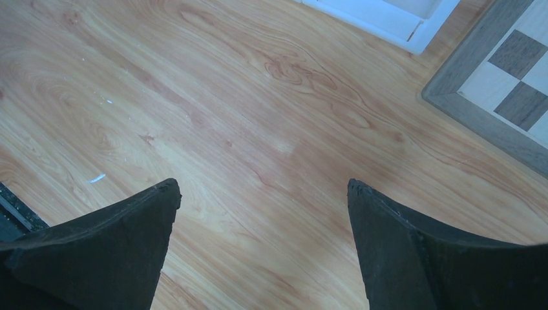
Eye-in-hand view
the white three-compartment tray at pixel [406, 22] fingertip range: 19 centimeters
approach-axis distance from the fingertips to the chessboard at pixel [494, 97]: 11 centimeters
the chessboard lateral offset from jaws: right by 19 centimeters
